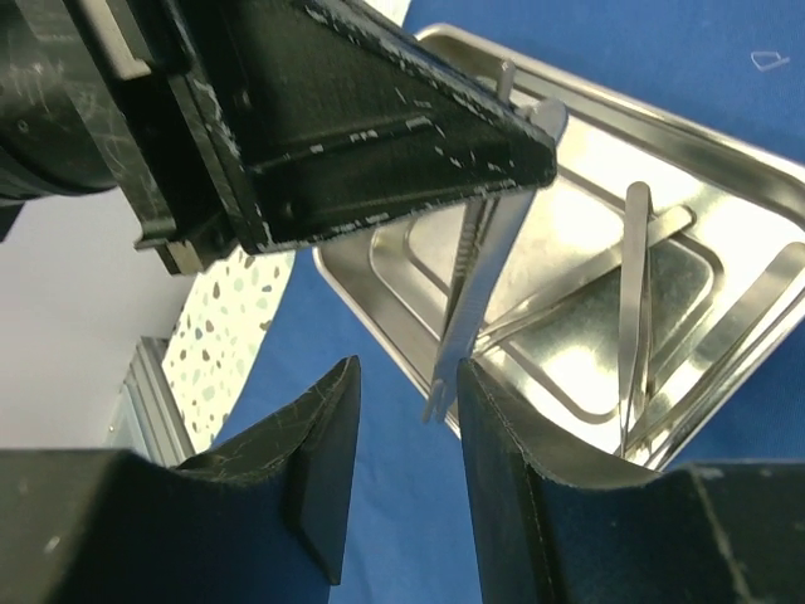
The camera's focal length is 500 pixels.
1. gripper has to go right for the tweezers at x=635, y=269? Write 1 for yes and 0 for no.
1
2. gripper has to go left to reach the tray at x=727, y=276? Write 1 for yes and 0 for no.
0
